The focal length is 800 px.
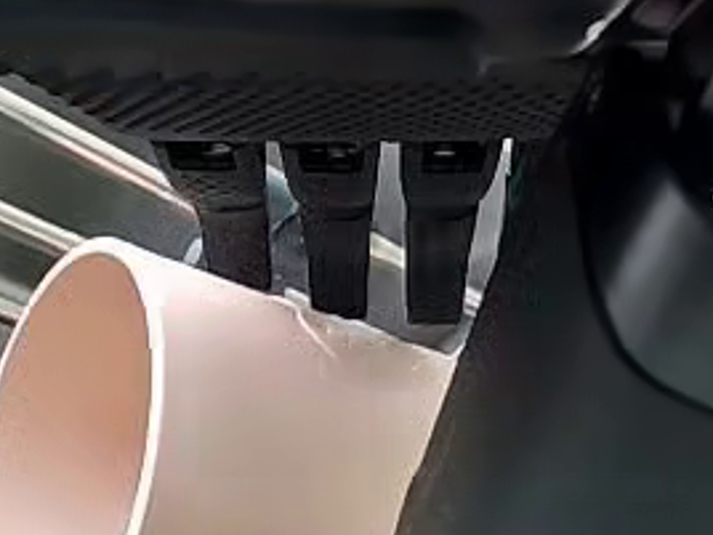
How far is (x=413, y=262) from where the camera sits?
16.2cm

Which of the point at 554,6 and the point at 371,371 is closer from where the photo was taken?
the point at 554,6

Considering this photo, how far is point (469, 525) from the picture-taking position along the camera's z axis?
77mm

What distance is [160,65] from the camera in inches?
2.59

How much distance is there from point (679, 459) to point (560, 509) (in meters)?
0.012

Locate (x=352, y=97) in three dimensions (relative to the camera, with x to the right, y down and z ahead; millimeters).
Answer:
(0, -17, 79)

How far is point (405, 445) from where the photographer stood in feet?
0.496

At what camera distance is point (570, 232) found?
0.066 metres

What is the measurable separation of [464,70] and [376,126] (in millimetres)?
22

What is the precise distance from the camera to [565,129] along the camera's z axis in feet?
0.227

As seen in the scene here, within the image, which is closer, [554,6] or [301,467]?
[554,6]

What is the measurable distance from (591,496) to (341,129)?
4.5 cm

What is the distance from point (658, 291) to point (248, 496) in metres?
0.094

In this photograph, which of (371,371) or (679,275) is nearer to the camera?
(679,275)

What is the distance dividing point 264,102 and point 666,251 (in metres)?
0.042

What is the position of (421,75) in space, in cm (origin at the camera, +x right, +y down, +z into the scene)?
(0.5, -1.5, 6.5)

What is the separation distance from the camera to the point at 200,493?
0.130 m

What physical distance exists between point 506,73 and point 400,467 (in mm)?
94

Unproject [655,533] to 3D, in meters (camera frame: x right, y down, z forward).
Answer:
(0.025, 0.023, 0.066)

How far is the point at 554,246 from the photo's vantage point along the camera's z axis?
2.64 inches

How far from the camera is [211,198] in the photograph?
138 millimetres
